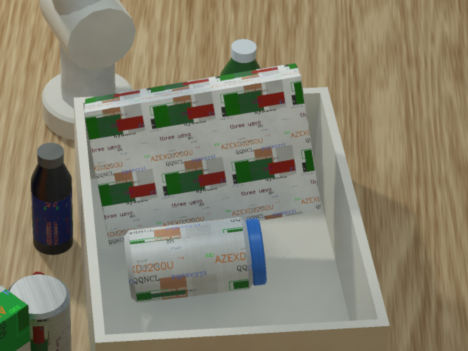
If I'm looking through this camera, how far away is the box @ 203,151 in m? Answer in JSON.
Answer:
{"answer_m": 2.01}
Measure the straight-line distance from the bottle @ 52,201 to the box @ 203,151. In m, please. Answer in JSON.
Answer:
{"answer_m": 0.18}
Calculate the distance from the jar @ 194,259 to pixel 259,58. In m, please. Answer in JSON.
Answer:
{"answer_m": 0.52}
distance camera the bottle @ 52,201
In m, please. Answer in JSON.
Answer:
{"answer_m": 2.04}
